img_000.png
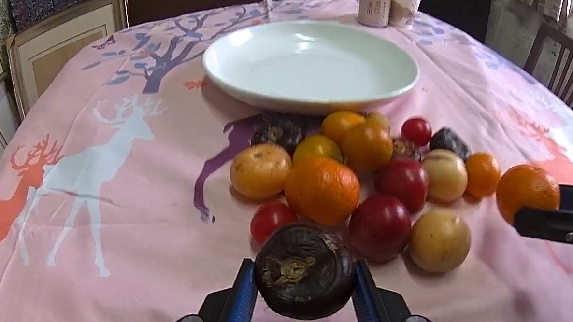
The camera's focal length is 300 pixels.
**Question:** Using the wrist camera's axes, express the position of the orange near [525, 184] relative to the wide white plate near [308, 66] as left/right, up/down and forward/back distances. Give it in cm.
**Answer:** right 12.7 centimeters, down 15.5 centimeters and back 21.0 centimeters

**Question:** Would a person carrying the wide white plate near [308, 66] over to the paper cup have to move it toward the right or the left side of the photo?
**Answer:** right

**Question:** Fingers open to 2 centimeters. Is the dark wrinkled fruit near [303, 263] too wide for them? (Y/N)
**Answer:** Y

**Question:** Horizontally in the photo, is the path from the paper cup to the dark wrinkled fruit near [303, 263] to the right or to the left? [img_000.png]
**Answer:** left

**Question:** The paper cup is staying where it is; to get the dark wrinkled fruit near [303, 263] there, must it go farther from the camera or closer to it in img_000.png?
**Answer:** farther

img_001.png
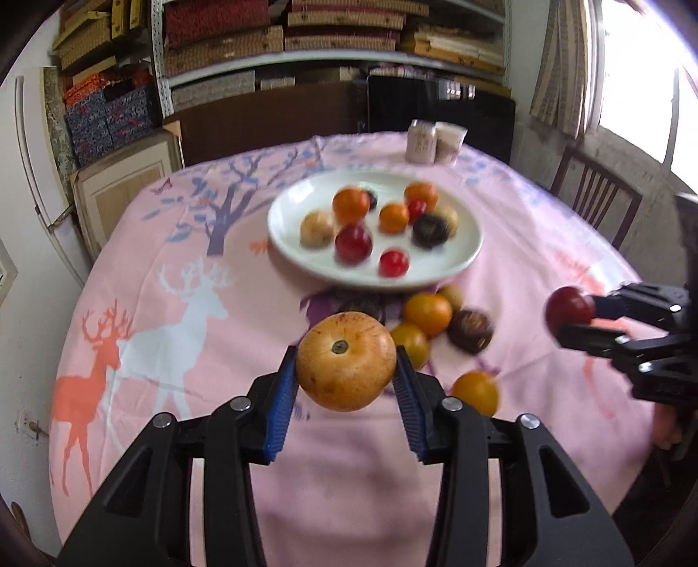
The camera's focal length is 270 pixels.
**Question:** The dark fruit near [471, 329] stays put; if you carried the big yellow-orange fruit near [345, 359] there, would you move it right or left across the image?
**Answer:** right

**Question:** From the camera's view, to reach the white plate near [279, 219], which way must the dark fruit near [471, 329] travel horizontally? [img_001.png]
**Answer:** left

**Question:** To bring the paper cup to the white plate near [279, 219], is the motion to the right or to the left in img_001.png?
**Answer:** left

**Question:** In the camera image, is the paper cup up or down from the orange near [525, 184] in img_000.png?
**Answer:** up

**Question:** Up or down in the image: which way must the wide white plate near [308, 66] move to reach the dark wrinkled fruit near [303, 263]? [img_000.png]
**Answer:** down

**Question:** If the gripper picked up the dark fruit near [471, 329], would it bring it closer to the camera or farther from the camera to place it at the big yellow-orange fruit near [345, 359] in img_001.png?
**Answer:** closer

